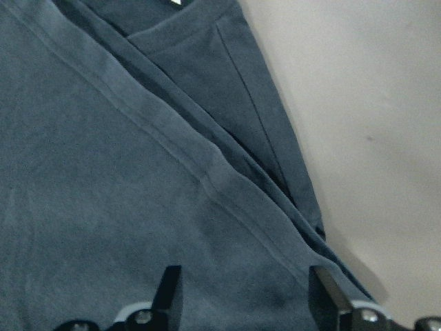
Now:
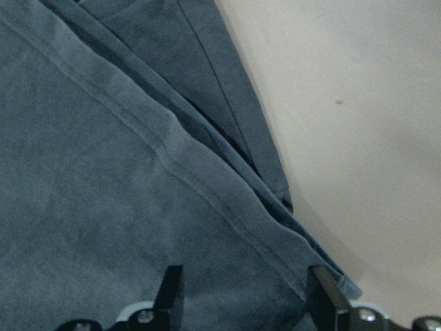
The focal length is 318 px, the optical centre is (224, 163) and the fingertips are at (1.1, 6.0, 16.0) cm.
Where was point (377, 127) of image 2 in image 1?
[406, 163]
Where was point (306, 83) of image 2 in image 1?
[340, 119]
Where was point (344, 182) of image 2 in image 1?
[375, 215]
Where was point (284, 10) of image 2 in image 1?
[319, 50]
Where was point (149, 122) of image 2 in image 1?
[194, 154]
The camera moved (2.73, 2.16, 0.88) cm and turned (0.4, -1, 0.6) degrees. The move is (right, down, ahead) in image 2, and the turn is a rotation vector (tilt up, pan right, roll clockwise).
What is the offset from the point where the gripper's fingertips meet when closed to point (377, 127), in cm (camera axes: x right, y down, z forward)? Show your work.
Same point in image 1: (406, 163)
Lens distortion: small
Corrected for the turn = (406, 163) rotated by (-0.4, 1, -0.6) degrees = (413, 163)
Parallax in x = 413 - 377 = 36 px
Pixels from centre = 413 - 224 = 189 px
Depth = (focal length * move right - pixels from centre * move ahead) / parallax = (318 * 2.73 - 189 * 0.88) / 36 = (868.14 - 166.32) / 36 = 701.82 / 36 = 19.5 cm
Right of the camera = (x - centre x) * depth / focal length = (377 - 224) * 19.5 / 318 = 9.4 cm
Down from the camera = (y - centre y) * depth / focal length = (127 - 163) * 19.5 / 318 = -2.2 cm
From the fingertips = (right, down, depth) - fingertips = (9.4, -2.2, 19.5) - (1.1, 6.0, 16.0) = (8.3, -8.2, 3.5) cm
Between the fingers? no
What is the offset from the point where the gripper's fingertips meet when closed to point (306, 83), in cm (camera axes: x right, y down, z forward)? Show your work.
Same point in image 1: (340, 119)
Lens distortion: small
Corrected for the turn = (340, 119) rotated by (-0.4, 1, -0.6) degrees = (346, 120)
Parallax in x = 346 - 306 = 40 px
Pixels from centre = 346 - 224 = 122 px
Depth = (focal length * move right - pixels from centre * move ahead) / parallax = (318 * 2.73 - 122 * 0.88) / 40 = (868.14 - 107.36) / 40 = 760.78 / 40 = 19.0 cm
Right of the camera = (x - centre x) * depth / focal length = (306 - 224) * 19.0 / 318 = 4.9 cm
Down from the camera = (y - centre y) * depth / focal length = (83 - 163) * 19.0 / 318 = -4.8 cm
From the fingertips = (right, down, depth) - fingertips = (4.9, -4.8, 19.0) - (1.1, 6.0, 16.0) = (3.8, -10.8, 3.0) cm
Between the fingers? no
